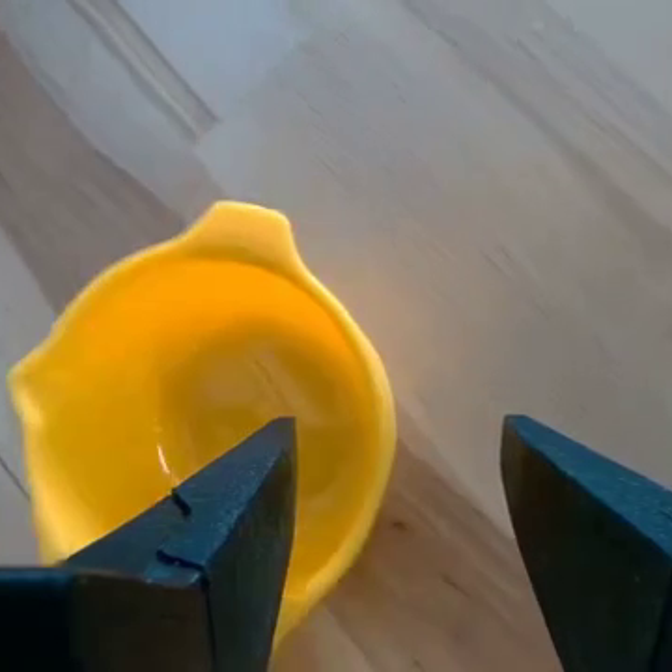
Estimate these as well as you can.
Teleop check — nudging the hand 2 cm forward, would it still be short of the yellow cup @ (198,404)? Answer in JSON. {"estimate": true}
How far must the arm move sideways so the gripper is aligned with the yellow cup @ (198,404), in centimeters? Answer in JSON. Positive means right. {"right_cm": -4.8}
